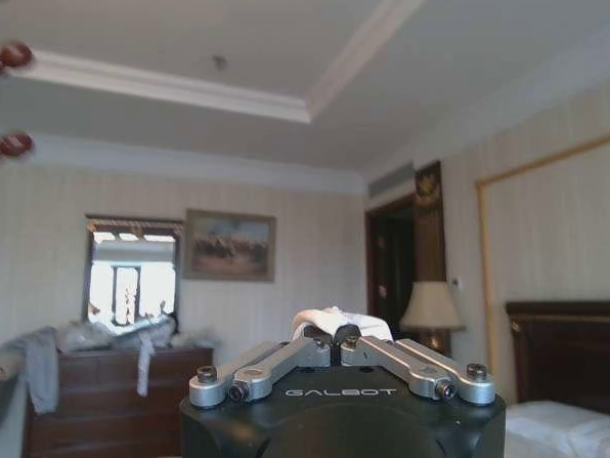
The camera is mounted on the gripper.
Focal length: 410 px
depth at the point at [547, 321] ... 213.0 cm
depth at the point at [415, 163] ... 340.8 cm
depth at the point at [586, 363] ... 192.1 cm
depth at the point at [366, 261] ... 402.2 cm
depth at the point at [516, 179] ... 244.9 cm
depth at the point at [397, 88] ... 254.1 cm
